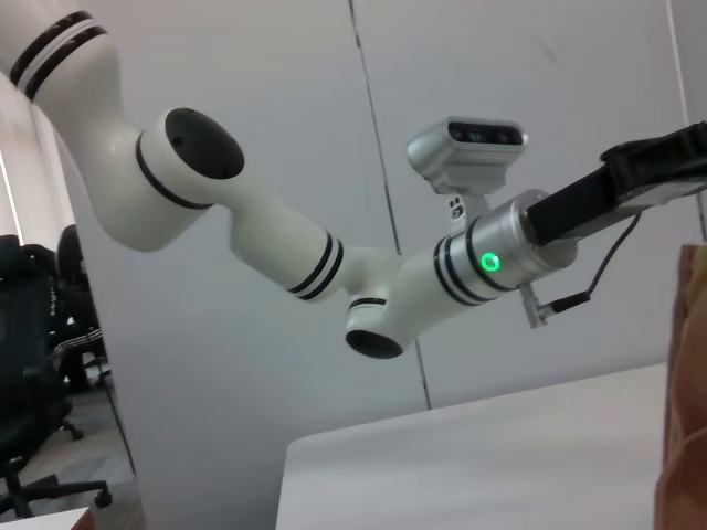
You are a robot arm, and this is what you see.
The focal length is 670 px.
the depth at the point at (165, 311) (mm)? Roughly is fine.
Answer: 868 millimeters
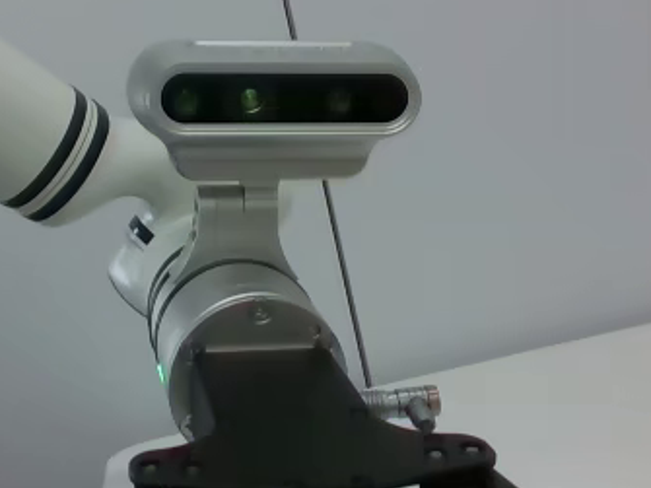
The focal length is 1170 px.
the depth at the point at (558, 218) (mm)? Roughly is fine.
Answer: 860 millimeters
